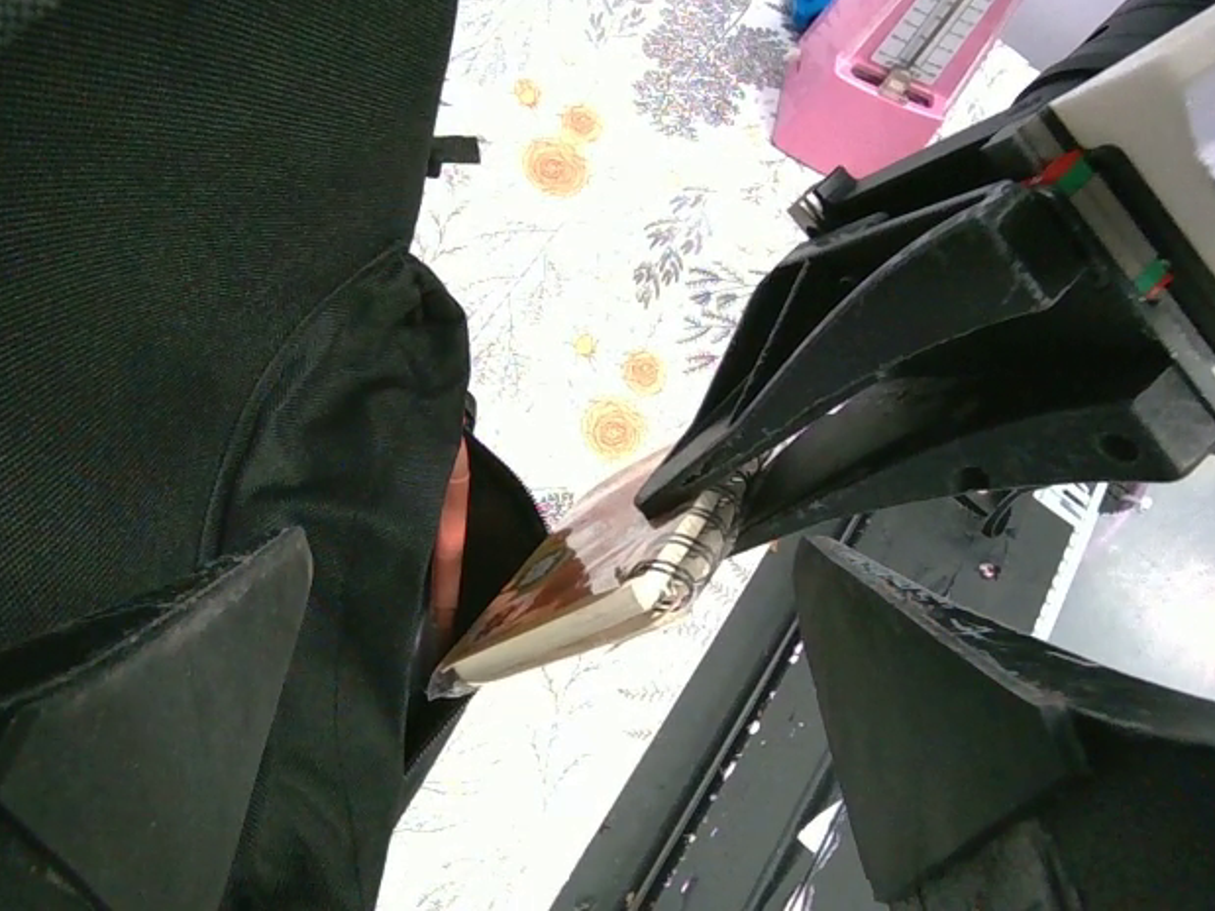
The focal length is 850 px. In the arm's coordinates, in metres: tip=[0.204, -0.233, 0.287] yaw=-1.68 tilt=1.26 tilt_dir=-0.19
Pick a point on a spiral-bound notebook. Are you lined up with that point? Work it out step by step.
Spiral-bound notebook: pixel (615, 572)
Spot straight below the gripper: (458, 639)
Error right in the image ≈ 0.031 m
Error up in the image ≈ 0.010 m
Image right, in the arm's axes = (cos(yaw), sin(yaw)) = (cos(-1.68), sin(-1.68)) = (-0.109, -0.994)
Image up, in the arm's axes = (-sin(yaw), cos(yaw)) = (0.994, -0.109)
Move = error right · image right + error up · image up = 0.031 · (-0.109, -0.994) + 0.010 · (0.994, -0.109) = (0.007, -0.032) m
New position = tip + move = (0.204, -0.233) + (0.007, -0.032) = (0.211, -0.265) m
Distance to move = √(0.007² + (-0.032)²) = 0.033 m
Lined up (within 0.02 m)? 0.033 ≥ 0.02, so no
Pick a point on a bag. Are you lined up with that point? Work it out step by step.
Bag: pixel (95, 352)
Spot straight below the gripper: (458, 639)
Error right in the image ≈ -0.085 m
Error up in the image ≈ 0.039 m
Image right, in the arm's axes = (cos(yaw), sin(yaw)) = (cos(-1.68), sin(-1.68)) = (-0.109, -0.994)
Image up, in the arm's axes = (-sin(yaw), cos(yaw)) = (0.994, -0.109)
Move = error right · image right + error up · image up = -0.085 · (-0.109, -0.994) + 0.039 · (0.994, -0.109) = (0.048, 0.080) m
New position = tip + move = (0.204, -0.233) + (0.048, 0.080) = (0.252, -0.153) m
Distance to move = √(0.048² + 0.080²) = 0.093 m
Lined up (within 0.02 m)? 0.093 ≥ 0.02, so no
